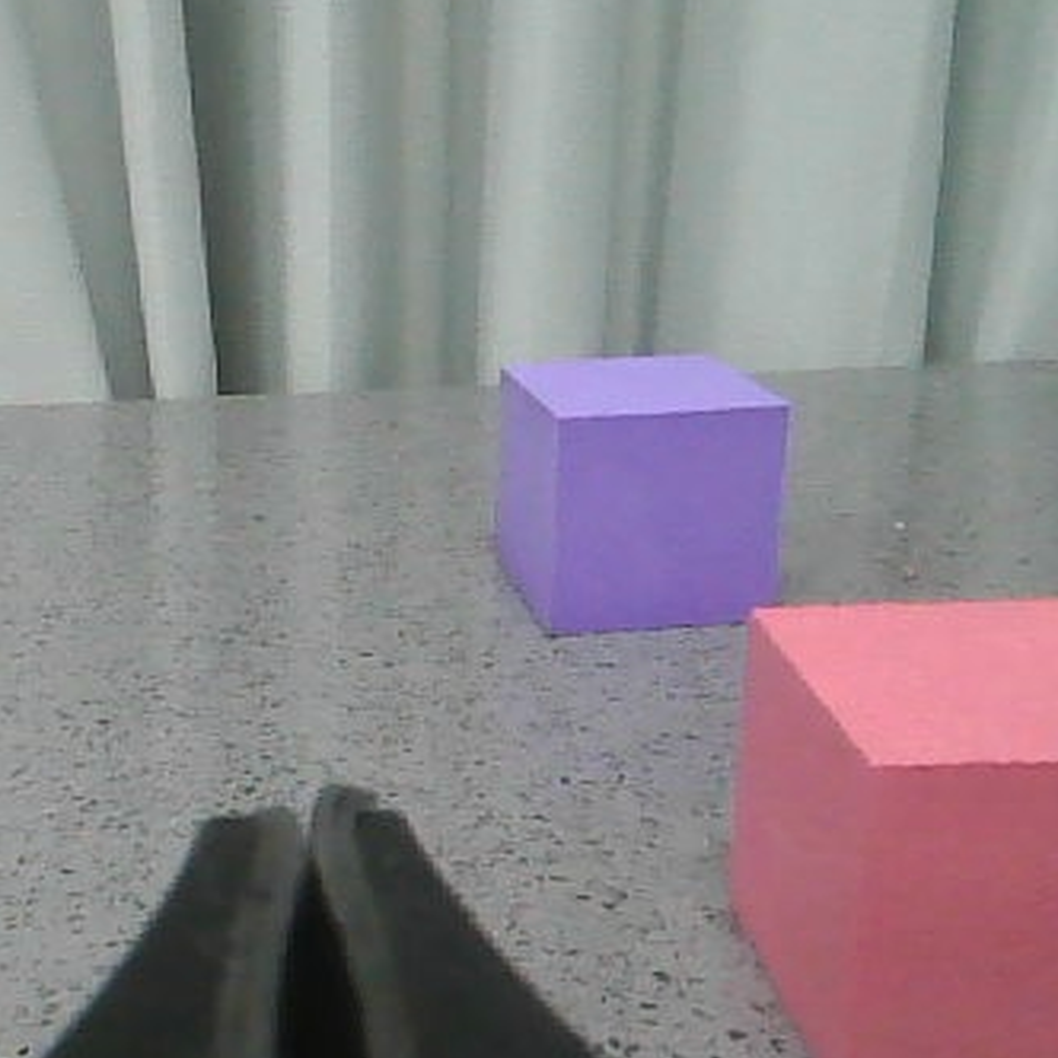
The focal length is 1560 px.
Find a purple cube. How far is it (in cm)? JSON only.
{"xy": [638, 505], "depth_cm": 40.1}
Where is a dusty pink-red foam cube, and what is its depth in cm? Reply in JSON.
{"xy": [1008, 830], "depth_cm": 22.3}
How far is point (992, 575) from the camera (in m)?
0.447
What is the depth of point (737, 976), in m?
0.271
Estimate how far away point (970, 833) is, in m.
0.223
